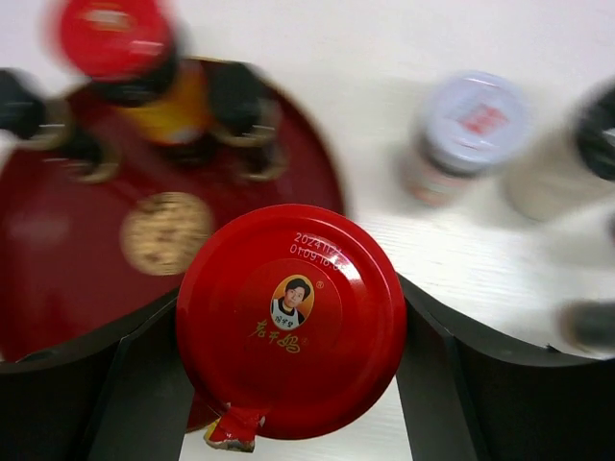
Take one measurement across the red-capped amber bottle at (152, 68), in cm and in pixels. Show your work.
True size ~ 5.1 cm
Edge pixels: (110, 102), (179, 47)
Size in the image = sqrt((179 - 110)**2 + (102 - 47)**2) = 88 px
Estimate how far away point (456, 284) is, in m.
0.298
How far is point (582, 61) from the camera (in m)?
0.334
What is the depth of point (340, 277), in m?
0.104
